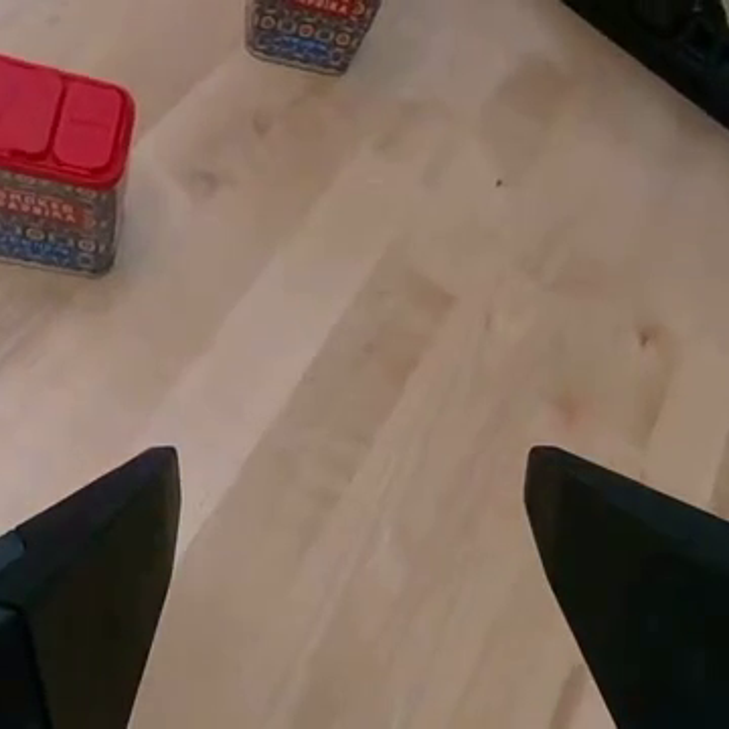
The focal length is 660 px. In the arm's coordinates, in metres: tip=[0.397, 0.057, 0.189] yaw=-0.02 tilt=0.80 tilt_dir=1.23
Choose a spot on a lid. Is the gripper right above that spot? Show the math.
Lid: at (33, 120)
Going straight down, the gripper lands at: (174, 585)
Error right in the picture ≈ -0.076 m
Error up in the picture ≈ 0.153 m
Picture right, in the arm's axes = (cos(yaw), sin(yaw)) = (cos(-0.02), sin(-0.02)) = (1.000, -0.020)
Picture up, in the arm's axes = (-sin(yaw), cos(yaw)) = (0.020, 1.000)
Move = error right * picture right + error up * picture up = -0.076 * (1.000, -0.020) + 0.153 * (0.020, 1.000) = (-0.073, 0.155) m
Target = tip + move = (0.397, 0.057) + (-0.073, 0.155) = (0.324, 0.212) m
Distance to move = sqrt((-0.073)^2 + 0.155^2) = 0.171 m
Lined up (within 0.02 m)? 0.171 >= 0.02, so no
